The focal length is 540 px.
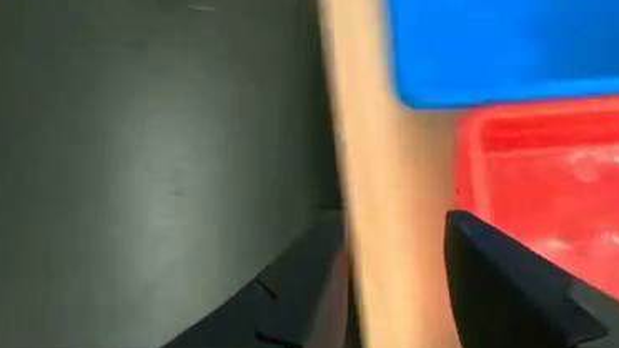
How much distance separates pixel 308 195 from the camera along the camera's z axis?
390 mm

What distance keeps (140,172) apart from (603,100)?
0.971 feet

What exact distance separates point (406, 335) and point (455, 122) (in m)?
0.10

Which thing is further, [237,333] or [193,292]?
[193,292]

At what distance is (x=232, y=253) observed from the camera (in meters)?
0.39

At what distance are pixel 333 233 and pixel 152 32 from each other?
1.101 feet

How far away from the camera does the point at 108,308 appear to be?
377 mm

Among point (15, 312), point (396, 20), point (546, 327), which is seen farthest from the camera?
point (15, 312)

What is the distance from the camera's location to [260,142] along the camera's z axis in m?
0.39

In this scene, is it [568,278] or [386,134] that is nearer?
[568,278]

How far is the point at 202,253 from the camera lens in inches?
15.10

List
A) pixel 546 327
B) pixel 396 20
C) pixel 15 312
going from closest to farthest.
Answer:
pixel 546 327
pixel 396 20
pixel 15 312

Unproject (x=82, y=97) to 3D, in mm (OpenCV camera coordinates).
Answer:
(-155, -53, 385)

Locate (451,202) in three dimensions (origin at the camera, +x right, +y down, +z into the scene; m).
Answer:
(0.067, 0.013, 0.248)

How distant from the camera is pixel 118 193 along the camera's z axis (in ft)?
1.25

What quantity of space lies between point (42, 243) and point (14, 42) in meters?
0.14

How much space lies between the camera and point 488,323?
0.08m

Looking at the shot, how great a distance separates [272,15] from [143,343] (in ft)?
0.80

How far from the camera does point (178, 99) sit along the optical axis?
1.276 feet

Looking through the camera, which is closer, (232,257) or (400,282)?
(400,282)

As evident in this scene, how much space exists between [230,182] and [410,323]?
0.605ft

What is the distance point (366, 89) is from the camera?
0.826 feet

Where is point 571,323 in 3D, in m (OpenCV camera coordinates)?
(0.030, 0.017, 0.061)
